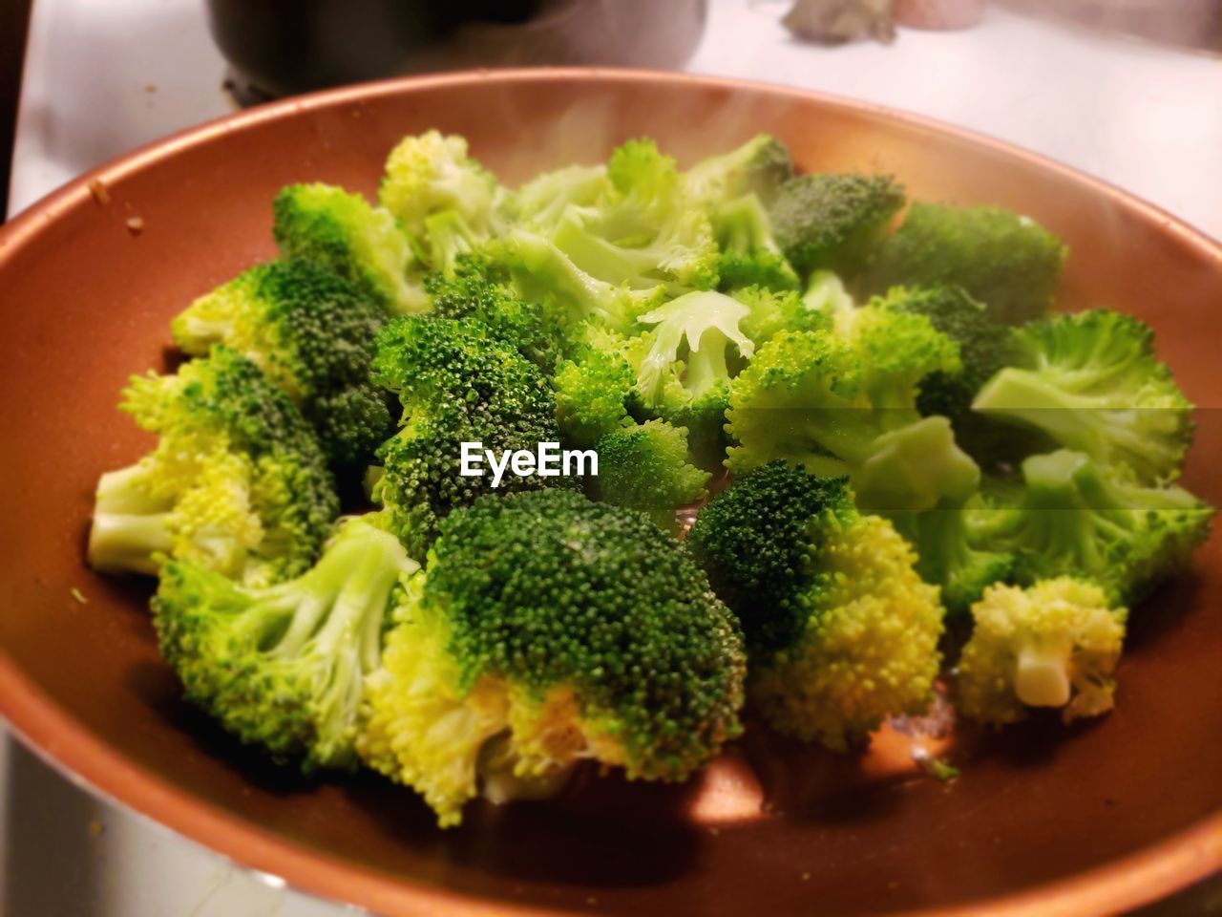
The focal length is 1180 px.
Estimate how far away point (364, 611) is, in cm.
20.4
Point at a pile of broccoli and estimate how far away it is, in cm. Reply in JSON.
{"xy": [712, 499], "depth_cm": 21.2}
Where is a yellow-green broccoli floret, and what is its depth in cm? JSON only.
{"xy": [551, 655], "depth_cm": 18.1}
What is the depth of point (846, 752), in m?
0.212
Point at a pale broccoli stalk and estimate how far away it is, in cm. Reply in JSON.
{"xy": [284, 645], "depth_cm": 20.0}
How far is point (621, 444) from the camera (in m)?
0.211
